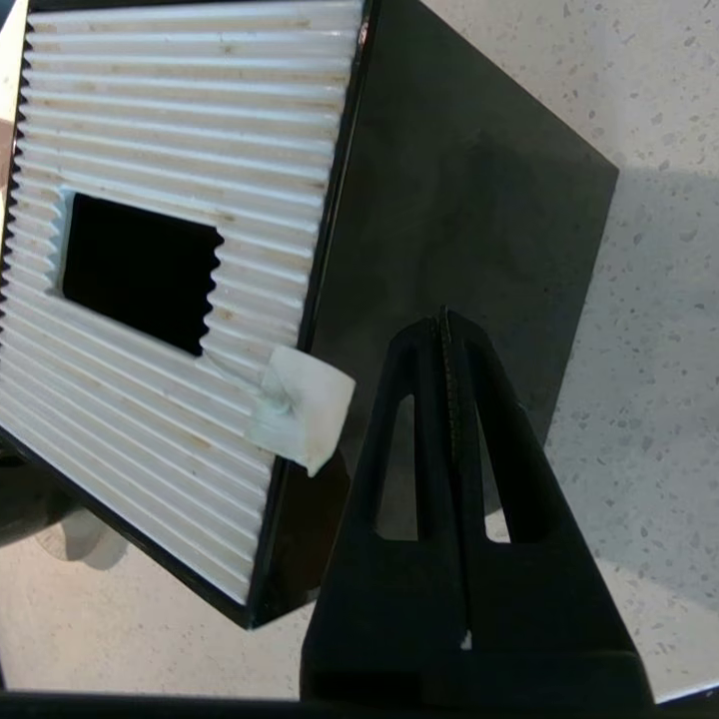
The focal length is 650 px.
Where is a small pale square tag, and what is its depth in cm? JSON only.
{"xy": [301, 403], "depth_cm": 12.7}
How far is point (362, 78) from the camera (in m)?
0.119
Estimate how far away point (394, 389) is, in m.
0.109
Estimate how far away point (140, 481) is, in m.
0.159
